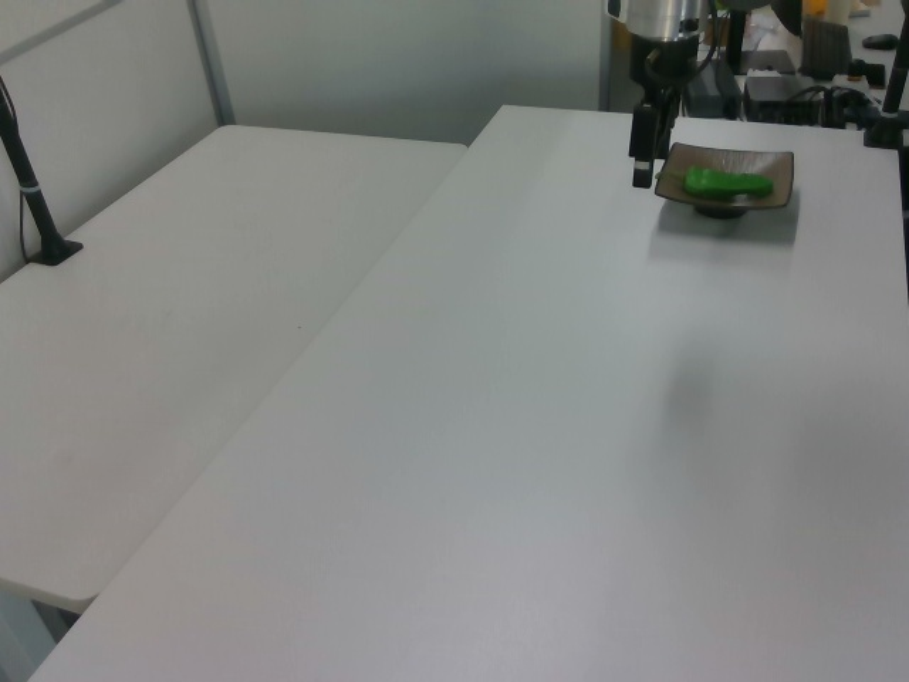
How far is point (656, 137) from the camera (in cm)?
99.7
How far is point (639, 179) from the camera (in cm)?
102.1
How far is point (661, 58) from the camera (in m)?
0.95
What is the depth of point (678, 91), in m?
1.06
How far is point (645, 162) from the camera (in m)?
1.00
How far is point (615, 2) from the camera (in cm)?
99.5
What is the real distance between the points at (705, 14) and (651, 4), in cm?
6.4
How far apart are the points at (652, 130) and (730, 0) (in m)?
0.17
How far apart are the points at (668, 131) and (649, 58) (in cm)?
13.8
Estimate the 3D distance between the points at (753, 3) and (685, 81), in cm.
15.7
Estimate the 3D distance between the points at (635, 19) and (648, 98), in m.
0.09
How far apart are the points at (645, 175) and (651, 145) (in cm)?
4.7
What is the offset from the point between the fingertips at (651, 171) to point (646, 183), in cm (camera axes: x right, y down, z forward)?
-1.6, 2.4, -4.7
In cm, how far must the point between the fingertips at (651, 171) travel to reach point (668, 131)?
5.7
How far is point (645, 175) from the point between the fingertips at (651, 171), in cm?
5.9
